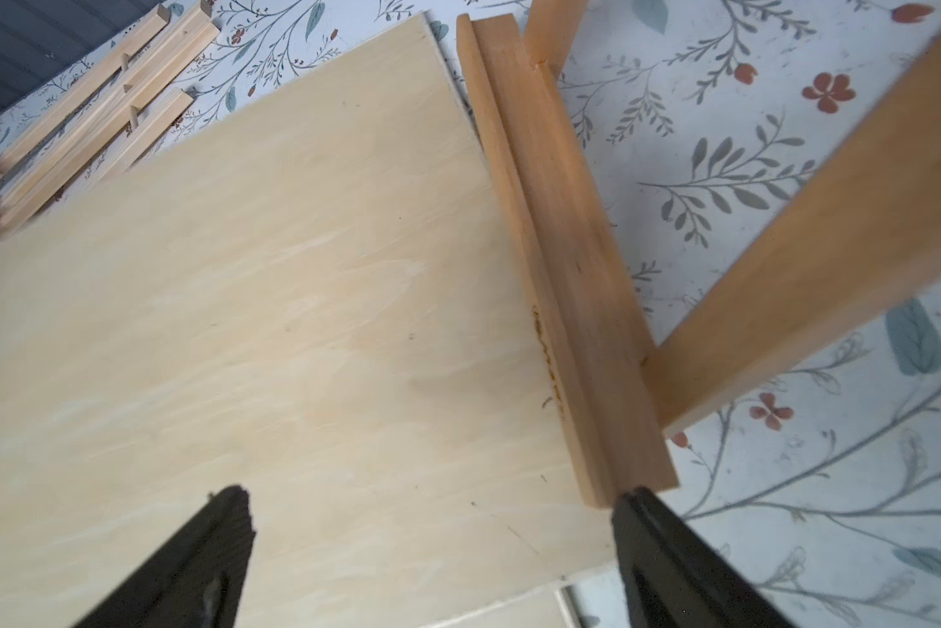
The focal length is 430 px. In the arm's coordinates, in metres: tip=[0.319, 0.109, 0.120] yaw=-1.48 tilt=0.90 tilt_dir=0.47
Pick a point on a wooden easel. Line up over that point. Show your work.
Wooden easel: at (891, 226)
Spot straight below the gripper: (544, 476)
Offset right in the picture ≈ 0.075 m
Offset up in the picture ≈ 0.037 m
Picture right, in the arm's axes = (cos(yaw), sin(yaw)) = (cos(-1.48), sin(-1.48)) = (0.091, -0.996)
Picture up, in the arm's axes = (-sin(yaw), cos(yaw)) = (0.996, 0.091)
Move = offset right × picture right + offset up × picture up = 0.075 × (0.091, -0.996) + 0.037 × (0.996, 0.091) = (0.044, -0.071) m
Target = tip + move = (0.319, 0.109) + (0.044, -0.071) = (0.363, 0.038) m
Distance to move = √(0.044² + (-0.071)²) = 0.084 m
Lined up before the move (within 0.02 m)? 0.084 ≥ 0.02, so no
